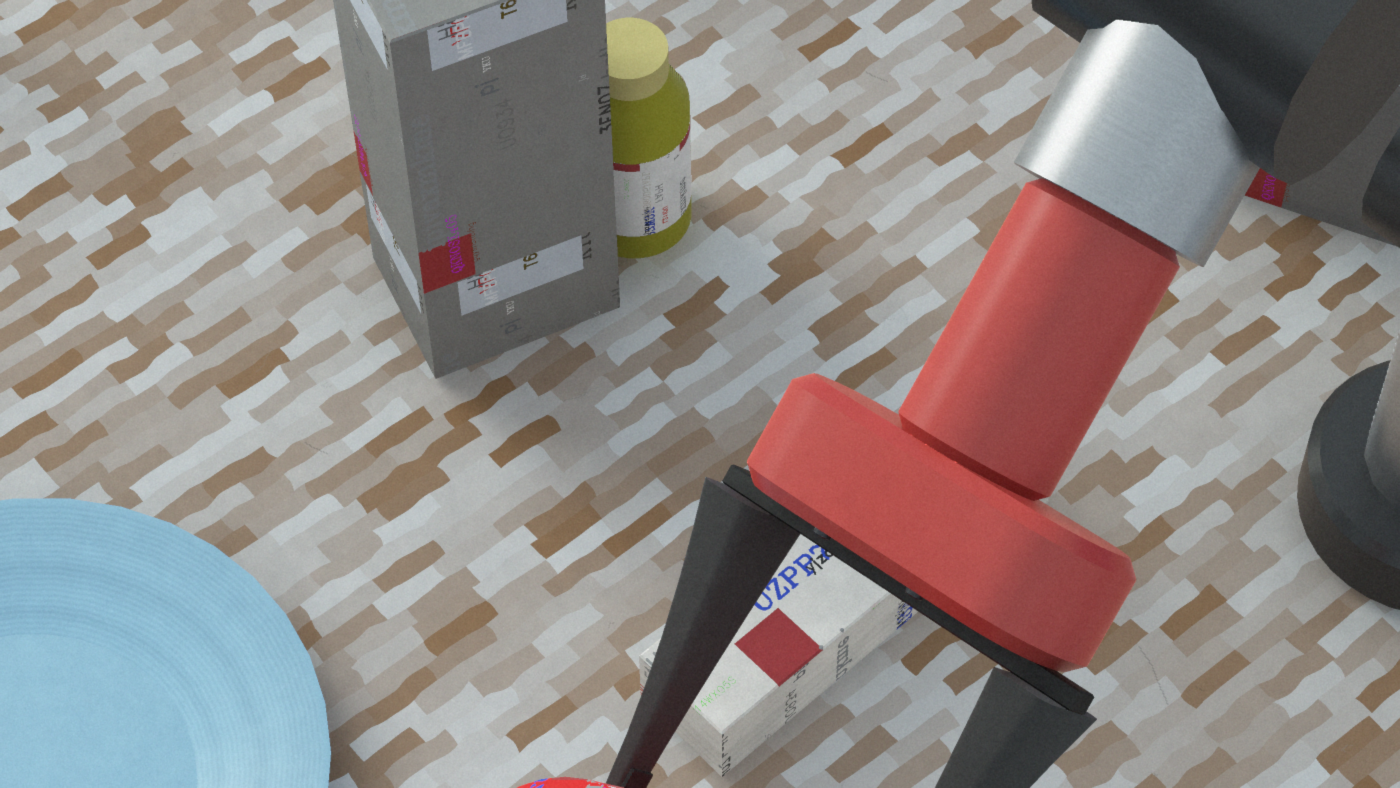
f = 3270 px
The spot at x=1368, y=127 is how far from the camera? Tell me briefly.
Looks like 1.26 meters.
How far does the spot at x=1061, y=640 sit from the bottle @ x=648, y=140? Tell me briefly.
Around 0.46 meters, point to point.
How far is the spot at x=1368, y=127 away from the spot at x=747, y=717? Tell me briefly.
My estimate is 0.34 meters.
